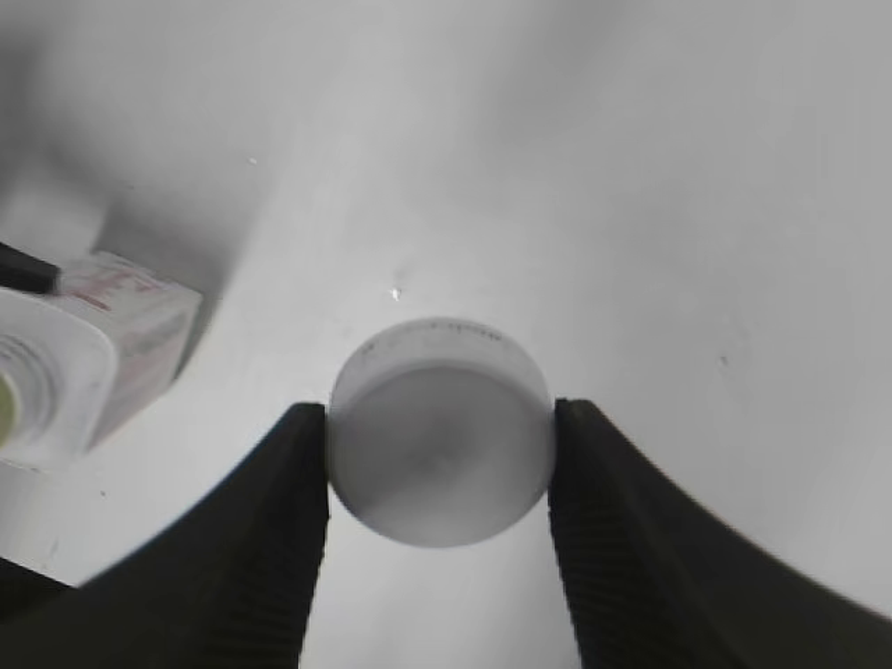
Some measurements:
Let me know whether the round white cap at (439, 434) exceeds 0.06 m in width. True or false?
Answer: false
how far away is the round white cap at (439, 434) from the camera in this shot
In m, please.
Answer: 0.108 m
